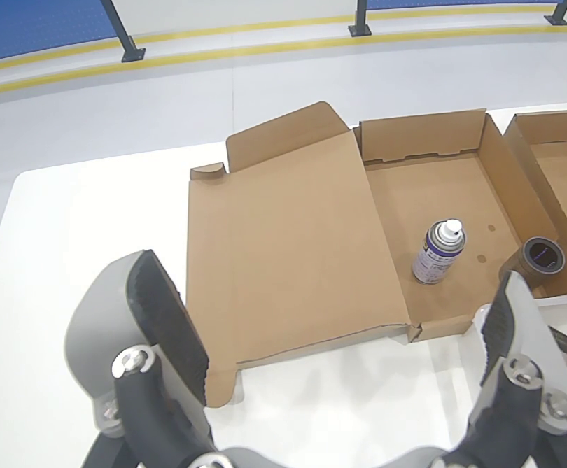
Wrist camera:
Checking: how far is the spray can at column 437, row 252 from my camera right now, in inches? 14.2 inches.
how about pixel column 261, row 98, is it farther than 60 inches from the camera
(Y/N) Y.
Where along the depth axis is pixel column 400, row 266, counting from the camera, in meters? 0.447 meters.
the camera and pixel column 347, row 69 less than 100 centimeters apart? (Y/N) N.
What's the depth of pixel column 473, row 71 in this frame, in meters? 1.851 meters.
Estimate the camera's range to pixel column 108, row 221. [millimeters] 548 millimeters.
